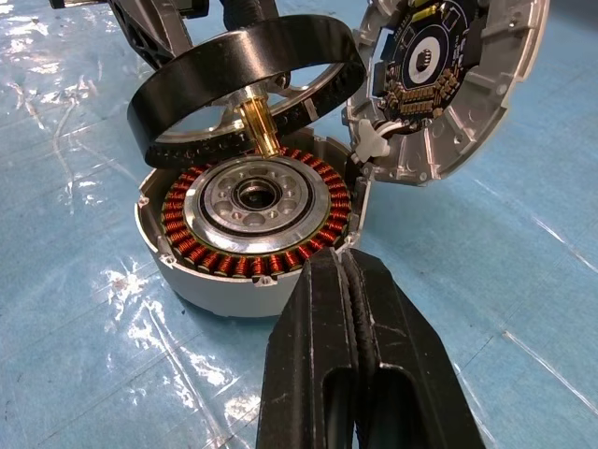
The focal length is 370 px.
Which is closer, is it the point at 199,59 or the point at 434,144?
the point at 199,59

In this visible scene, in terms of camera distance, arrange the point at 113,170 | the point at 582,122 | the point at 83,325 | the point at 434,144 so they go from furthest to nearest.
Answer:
the point at 582,122 > the point at 113,170 > the point at 83,325 > the point at 434,144

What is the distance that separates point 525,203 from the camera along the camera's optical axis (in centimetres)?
20.7

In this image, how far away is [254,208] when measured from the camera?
148 mm

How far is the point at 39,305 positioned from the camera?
16.1cm

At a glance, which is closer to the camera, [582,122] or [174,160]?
[174,160]

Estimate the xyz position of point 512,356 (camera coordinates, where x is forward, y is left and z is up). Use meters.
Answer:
(0.152, -0.089, -0.053)

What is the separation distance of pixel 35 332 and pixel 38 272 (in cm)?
3.1

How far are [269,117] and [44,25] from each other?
0.331 meters

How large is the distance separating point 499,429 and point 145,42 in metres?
0.188

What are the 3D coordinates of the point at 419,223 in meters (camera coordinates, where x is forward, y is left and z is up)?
(0.195, -0.065, 0.002)

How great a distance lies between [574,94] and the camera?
0.283 meters

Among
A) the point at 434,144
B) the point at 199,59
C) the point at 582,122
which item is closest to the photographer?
the point at 199,59

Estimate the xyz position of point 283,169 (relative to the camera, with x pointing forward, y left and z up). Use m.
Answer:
(0.159, 0.005, 0.025)

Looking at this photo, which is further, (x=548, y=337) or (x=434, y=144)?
(x=548, y=337)

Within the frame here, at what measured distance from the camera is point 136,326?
0.505 feet

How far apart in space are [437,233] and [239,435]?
13.2 cm

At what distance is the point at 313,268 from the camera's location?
0.081m

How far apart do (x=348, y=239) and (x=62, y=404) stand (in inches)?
4.84

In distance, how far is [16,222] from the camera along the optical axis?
18.9 centimetres

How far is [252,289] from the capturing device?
0.417 ft

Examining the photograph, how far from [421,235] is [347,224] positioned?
6.7 cm

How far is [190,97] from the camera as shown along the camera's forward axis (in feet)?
0.322
